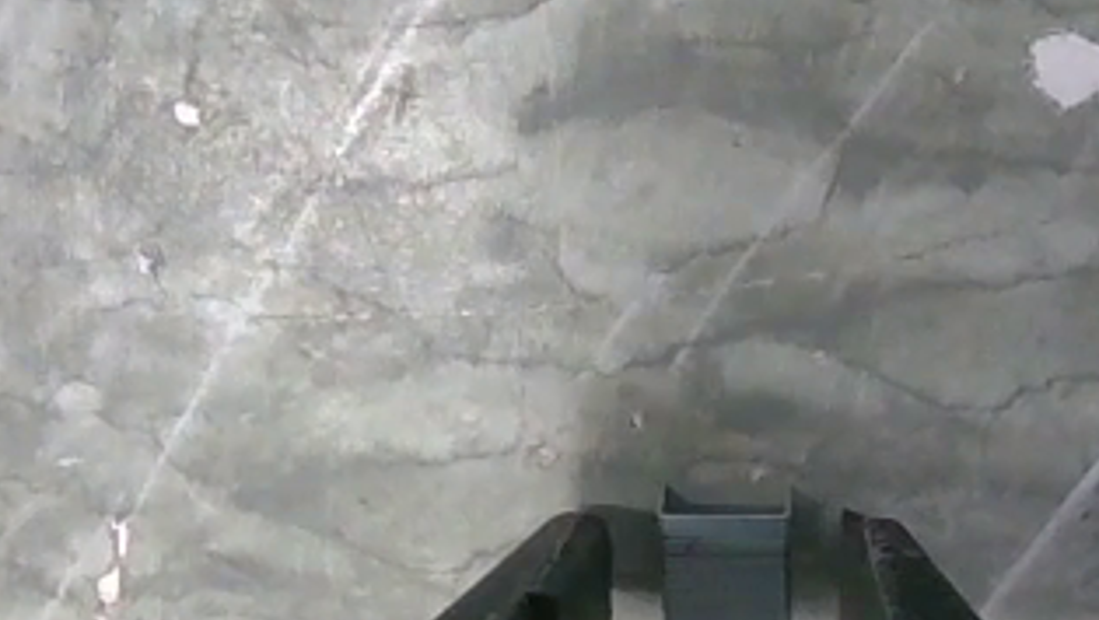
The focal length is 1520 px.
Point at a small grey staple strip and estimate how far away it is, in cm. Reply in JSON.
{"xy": [729, 569], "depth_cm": 15.1}
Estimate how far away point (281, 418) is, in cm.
14.6
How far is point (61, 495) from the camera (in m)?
0.15
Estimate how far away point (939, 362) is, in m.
0.14
